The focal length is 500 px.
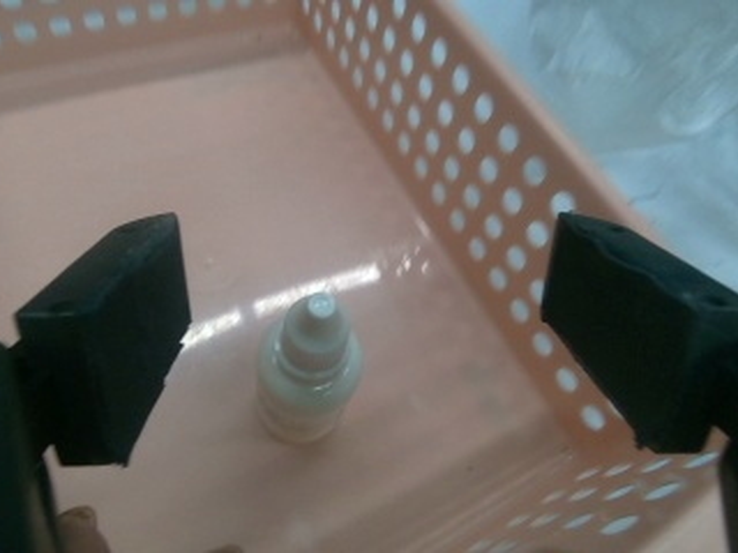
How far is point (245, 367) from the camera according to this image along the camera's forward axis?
0.614 ft

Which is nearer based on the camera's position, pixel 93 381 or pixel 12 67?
pixel 93 381

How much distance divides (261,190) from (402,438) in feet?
0.41

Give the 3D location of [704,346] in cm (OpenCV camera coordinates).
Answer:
(4.8, 1.0, 7.4)

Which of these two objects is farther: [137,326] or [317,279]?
[317,279]

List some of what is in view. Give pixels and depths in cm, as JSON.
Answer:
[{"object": "small white dropper bottle", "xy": [310, 372], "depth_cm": 12.9}, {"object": "basket floor", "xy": [141, 197], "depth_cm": 21.3}]

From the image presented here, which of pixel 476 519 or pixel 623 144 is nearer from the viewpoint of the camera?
pixel 476 519

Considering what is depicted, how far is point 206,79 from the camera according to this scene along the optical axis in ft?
0.82

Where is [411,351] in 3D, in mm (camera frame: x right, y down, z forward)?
(17, 30, 202)

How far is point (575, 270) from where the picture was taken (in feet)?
0.32

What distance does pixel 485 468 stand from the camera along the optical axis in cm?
18.6

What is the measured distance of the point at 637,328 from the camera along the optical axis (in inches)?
3.31

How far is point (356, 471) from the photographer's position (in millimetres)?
178

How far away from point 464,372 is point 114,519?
0.443ft

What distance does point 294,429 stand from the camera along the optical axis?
16.2 cm

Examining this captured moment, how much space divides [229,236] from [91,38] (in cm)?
12.4

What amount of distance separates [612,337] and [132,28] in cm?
25.6

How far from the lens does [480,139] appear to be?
18.3 cm
